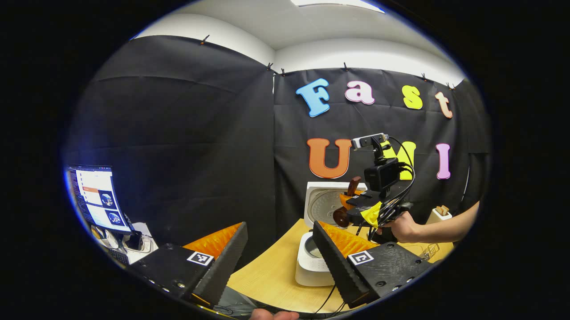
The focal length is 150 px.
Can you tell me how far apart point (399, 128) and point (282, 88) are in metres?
0.92

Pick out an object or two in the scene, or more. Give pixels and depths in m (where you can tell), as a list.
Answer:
- table (267, 275)
- rice cooker (311, 264): 0.267 m

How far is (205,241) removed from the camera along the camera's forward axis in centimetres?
8.8

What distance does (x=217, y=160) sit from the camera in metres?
0.65

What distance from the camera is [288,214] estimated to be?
3.048ft

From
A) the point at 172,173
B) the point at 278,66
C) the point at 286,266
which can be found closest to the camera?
the point at 286,266

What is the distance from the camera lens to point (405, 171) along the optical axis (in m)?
0.67

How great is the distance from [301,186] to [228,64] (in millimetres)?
999

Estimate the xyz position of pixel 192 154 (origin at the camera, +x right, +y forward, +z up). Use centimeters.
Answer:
(-41.4, 53.8, 4.2)

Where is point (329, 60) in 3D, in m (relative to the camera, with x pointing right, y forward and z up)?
(0.439, 0.993, 1.142)

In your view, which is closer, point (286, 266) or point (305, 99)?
point (286, 266)

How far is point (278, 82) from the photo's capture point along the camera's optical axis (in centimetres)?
99.5

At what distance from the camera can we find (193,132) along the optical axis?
53.2cm

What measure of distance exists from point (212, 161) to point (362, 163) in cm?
85.0

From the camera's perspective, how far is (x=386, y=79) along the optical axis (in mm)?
662

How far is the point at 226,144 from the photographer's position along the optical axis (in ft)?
2.24

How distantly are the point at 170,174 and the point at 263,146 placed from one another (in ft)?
1.92

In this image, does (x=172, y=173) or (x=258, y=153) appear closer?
(x=172, y=173)
